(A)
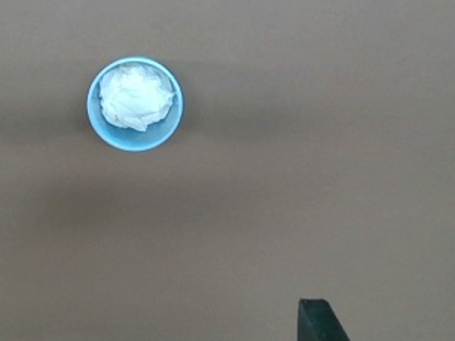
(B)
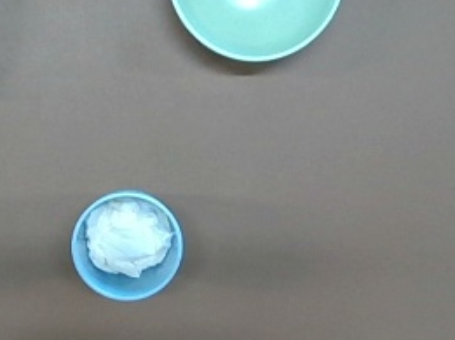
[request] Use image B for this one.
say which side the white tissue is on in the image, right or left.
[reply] left
